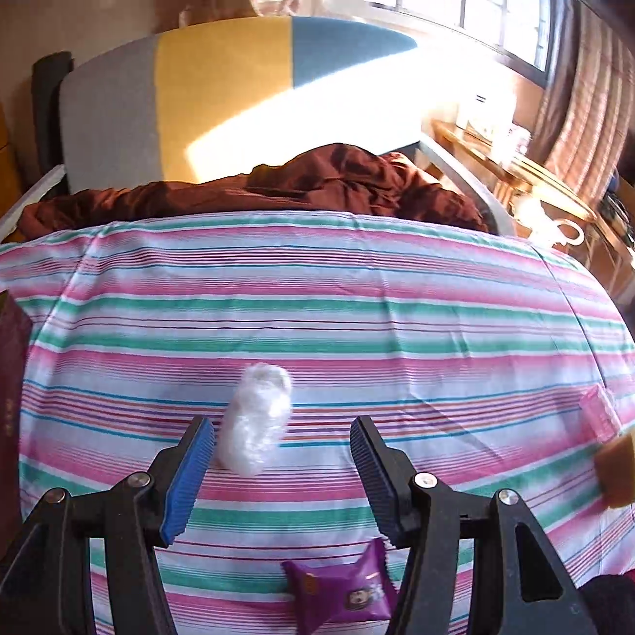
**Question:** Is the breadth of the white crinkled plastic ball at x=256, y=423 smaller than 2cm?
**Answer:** no

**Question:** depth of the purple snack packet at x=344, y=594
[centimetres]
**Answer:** 11.6cm.

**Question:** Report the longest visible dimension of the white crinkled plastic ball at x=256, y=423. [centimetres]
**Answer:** It comes to about 7.6cm.

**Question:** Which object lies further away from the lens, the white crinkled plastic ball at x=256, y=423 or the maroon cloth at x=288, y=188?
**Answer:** Looks like the maroon cloth.

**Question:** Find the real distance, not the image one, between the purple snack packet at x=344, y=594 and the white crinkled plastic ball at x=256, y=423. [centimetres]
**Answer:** approx 11.7cm

